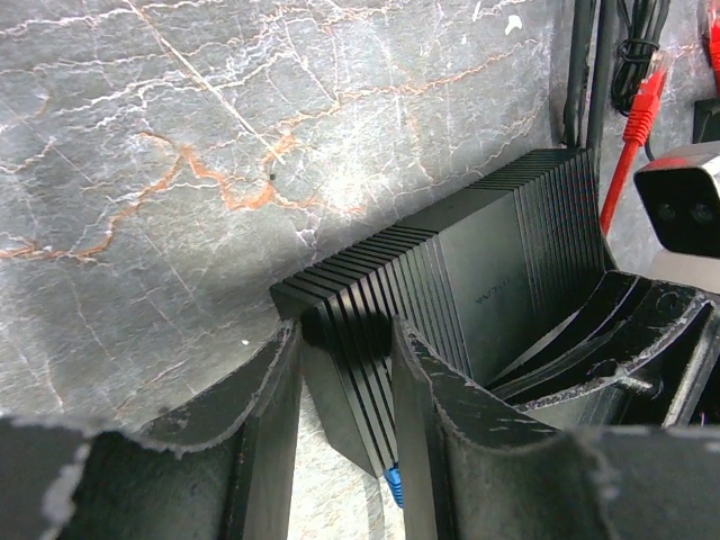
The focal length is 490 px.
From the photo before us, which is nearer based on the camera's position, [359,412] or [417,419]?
[417,419]

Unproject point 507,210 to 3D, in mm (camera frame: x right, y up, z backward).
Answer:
(53, 21, -177)

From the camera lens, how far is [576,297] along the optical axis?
20.5 cm

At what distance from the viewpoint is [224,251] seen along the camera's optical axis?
144 mm

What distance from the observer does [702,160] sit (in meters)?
0.181

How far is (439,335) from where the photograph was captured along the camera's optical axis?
0.164 m

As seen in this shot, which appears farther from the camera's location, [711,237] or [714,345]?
[711,237]

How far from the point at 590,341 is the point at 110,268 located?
0.171m

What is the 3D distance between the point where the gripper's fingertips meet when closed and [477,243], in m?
0.057

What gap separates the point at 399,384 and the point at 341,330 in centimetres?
3.0

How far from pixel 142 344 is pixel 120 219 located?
0.035m

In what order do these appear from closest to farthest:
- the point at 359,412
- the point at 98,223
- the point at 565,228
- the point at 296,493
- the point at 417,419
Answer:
the point at 417,419 < the point at 98,223 < the point at 359,412 < the point at 296,493 < the point at 565,228

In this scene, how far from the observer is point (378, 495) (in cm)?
19.6

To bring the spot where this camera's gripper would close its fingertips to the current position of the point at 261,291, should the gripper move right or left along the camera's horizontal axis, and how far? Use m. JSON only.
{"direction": "left", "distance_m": 0.027}

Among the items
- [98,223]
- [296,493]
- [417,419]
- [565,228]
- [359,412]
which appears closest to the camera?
[417,419]

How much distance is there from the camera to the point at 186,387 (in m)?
0.143

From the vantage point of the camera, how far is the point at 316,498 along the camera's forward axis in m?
0.177

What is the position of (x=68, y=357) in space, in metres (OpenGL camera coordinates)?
(-0.075, -0.023, -0.124)

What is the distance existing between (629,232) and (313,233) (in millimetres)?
210

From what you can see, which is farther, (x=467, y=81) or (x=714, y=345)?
(x=467, y=81)

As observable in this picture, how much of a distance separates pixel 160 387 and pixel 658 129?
297mm

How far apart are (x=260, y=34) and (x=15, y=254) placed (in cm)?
8.8

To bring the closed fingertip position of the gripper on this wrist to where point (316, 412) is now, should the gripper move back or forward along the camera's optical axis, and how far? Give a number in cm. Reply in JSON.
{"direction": "forward", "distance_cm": 2.3}

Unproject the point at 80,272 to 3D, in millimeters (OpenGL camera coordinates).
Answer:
(-71, -1, -123)

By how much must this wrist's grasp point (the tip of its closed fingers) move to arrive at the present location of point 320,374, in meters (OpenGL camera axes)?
(-0.008, -0.014, -0.004)

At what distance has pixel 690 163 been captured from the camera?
18.4cm

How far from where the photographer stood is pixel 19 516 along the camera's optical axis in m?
0.030
